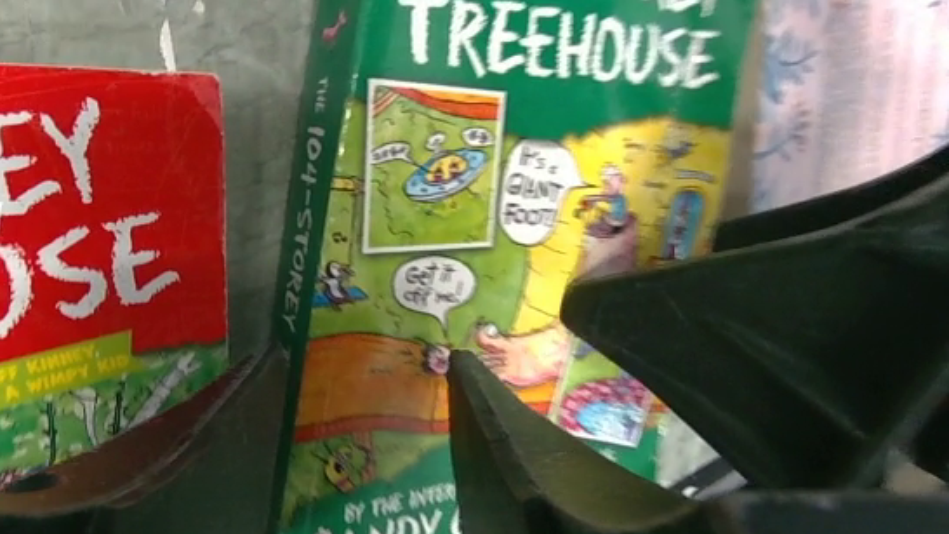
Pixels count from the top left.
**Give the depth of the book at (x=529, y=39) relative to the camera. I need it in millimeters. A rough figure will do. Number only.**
166

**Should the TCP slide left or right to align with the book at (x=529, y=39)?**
right

